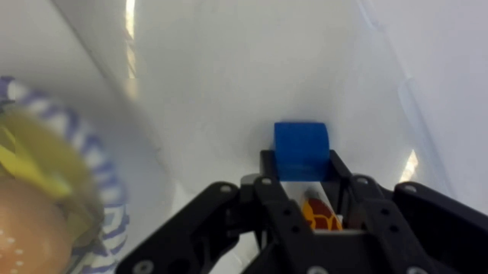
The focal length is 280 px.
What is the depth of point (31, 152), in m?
0.158
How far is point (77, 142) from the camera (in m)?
0.134
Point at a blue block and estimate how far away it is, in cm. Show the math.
Position in the image: (300, 137)
Edges: (301, 122), (301, 180)
Size in pixels = 180 - 122 = 58 px
Actual size ≈ 3.3 cm
Distance from the camera = focal length * actual size / size in pixels = 280 * 3.3 / 58 = 15.9 cm
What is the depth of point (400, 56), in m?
0.152
